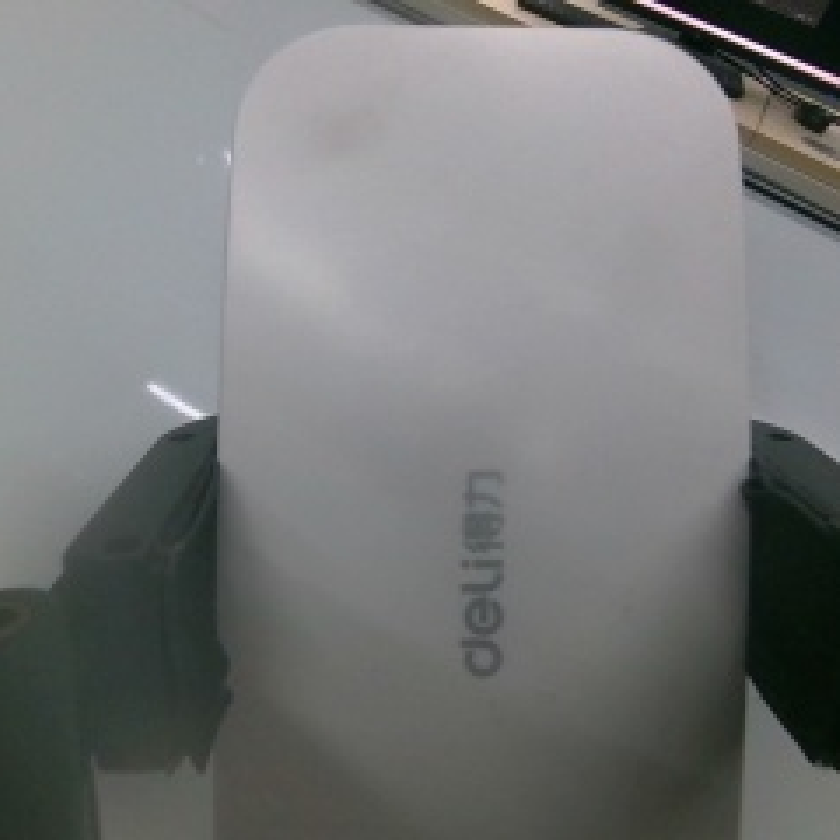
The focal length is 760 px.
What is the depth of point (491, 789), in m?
0.084
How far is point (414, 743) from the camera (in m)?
0.084
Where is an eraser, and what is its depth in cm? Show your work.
Pixel: (477, 456)
Edge pixels: (222, 431), (747, 436)
Size in the image = √((747 − 222)² + (436 − 431)²) = 525 px
Real size ≈ 5.9 cm
Depth = focal length × real size / size in the image = 760 × 5.9 / 525 = 8.5 cm
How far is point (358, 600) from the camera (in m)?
0.084
